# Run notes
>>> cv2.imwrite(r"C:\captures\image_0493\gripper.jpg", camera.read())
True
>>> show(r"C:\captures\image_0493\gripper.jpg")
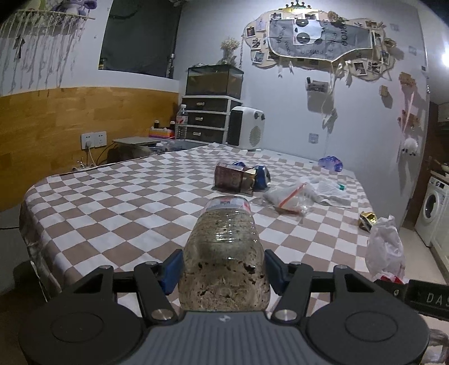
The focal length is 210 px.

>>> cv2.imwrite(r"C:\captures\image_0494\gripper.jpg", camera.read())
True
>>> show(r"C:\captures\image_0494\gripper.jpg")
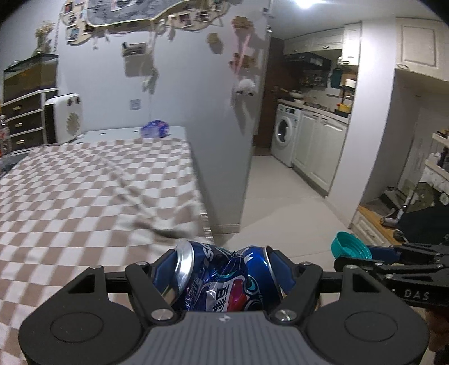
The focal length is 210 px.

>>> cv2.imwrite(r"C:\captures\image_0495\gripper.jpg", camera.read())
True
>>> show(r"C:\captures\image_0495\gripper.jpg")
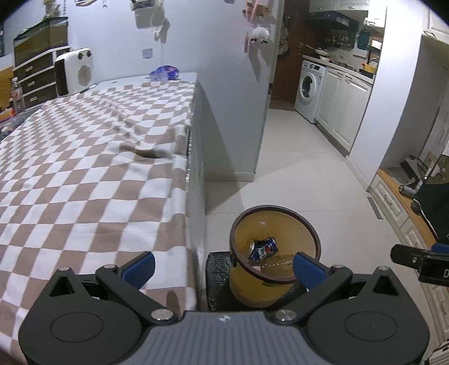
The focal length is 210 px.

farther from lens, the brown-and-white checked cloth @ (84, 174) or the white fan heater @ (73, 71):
The white fan heater
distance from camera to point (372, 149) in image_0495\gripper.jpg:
146 cm
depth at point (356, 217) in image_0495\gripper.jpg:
134 cm
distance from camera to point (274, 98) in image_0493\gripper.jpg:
114 cm
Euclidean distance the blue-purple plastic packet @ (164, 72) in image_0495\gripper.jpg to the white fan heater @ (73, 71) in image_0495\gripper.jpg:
45 cm
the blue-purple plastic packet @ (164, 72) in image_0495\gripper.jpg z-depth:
72 cm
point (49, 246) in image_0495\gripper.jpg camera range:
19 cm
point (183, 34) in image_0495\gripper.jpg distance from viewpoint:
80 cm
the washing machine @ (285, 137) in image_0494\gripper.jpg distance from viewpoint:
282 cm
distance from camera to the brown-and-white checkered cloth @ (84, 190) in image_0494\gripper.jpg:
43 cm
